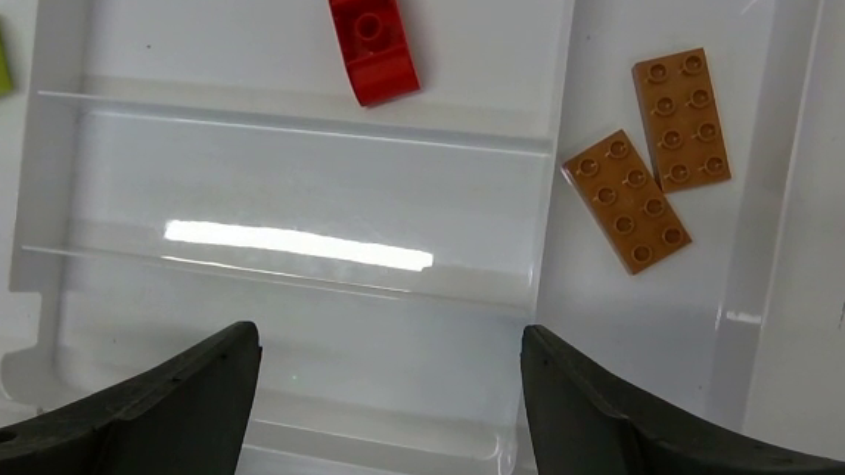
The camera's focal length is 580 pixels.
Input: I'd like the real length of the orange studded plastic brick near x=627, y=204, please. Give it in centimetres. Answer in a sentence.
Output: Measured along its longest side, the orange studded plastic brick near x=627, y=204 is about 6.2 centimetres.
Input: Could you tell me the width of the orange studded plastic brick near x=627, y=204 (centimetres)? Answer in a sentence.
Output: The real width of the orange studded plastic brick near x=627, y=204 is roughly 3.1 centimetres.
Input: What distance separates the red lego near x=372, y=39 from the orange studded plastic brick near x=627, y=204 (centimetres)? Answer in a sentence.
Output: The real-world distance between the red lego near x=372, y=39 and the orange studded plastic brick near x=627, y=204 is approximately 14.4 centimetres.
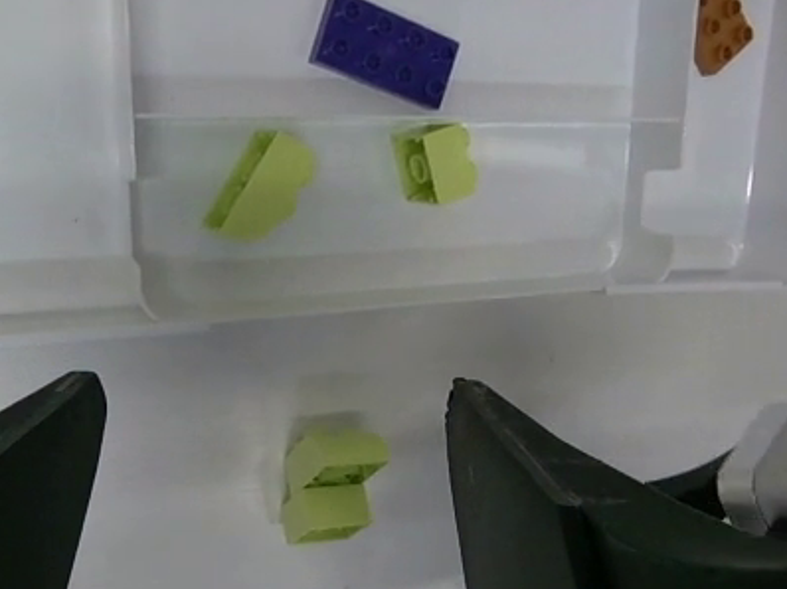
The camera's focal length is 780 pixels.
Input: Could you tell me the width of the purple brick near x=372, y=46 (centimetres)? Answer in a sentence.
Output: The real width of the purple brick near x=372, y=46 is roughly 3.2 centimetres.
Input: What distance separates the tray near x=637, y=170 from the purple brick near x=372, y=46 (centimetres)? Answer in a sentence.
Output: The real-world distance between the tray near x=637, y=170 and the purple brick near x=372, y=46 is approximately 16.2 centimetres.
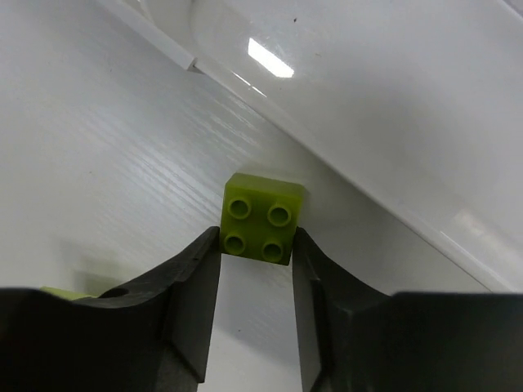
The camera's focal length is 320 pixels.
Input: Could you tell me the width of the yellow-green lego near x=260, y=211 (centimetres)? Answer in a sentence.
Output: The real width of the yellow-green lego near x=260, y=211 is roughly 3.0 centimetres.
